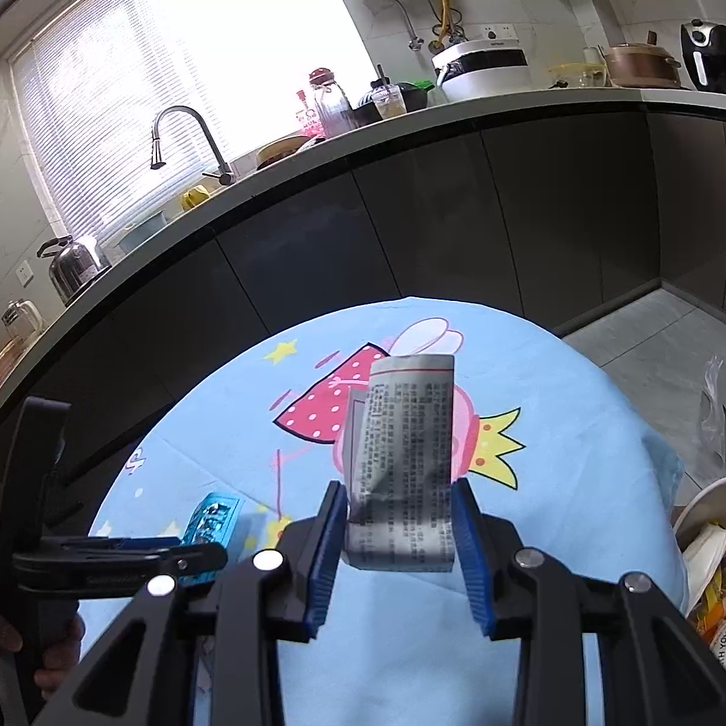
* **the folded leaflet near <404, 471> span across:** 3.6 cm
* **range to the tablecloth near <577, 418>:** 22.2 cm
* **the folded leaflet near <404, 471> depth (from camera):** 11.7 cm
